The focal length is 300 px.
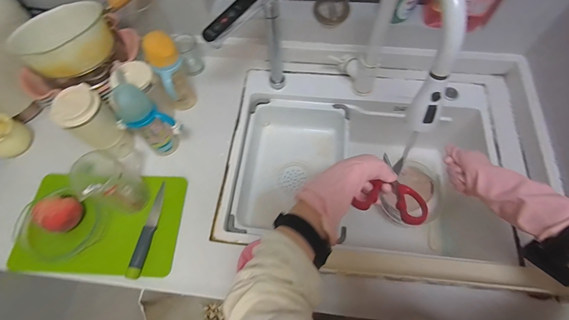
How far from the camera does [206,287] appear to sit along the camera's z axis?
1.811ft

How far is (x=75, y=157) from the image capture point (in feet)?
2.603

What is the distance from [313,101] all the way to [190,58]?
0.346 meters

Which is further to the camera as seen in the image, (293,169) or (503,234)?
(293,169)

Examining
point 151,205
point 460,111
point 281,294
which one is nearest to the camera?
point 281,294

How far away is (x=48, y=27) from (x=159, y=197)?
43.5cm

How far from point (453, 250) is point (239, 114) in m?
0.628

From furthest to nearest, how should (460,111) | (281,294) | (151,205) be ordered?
(460,111)
(151,205)
(281,294)

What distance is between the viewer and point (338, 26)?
2.247ft

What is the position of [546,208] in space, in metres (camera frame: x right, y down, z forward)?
(0.366, 0.068, 0.415)

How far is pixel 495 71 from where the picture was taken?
734 mm

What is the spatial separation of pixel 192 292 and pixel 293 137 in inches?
18.04

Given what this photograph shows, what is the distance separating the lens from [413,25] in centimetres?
67.7

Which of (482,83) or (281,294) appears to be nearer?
(281,294)

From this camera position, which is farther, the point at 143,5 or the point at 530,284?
the point at 143,5

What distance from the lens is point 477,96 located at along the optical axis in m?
0.730

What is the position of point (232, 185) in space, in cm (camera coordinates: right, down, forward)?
(-11.7, 5.9, 67.2)

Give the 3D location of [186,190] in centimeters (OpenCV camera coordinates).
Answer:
(-21.7, 6.8, 65.7)

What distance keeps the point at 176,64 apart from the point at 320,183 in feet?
1.416

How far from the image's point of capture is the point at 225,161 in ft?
2.242

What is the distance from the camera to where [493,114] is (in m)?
0.706

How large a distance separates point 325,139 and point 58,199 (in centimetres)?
61.9

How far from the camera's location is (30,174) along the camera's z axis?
731mm
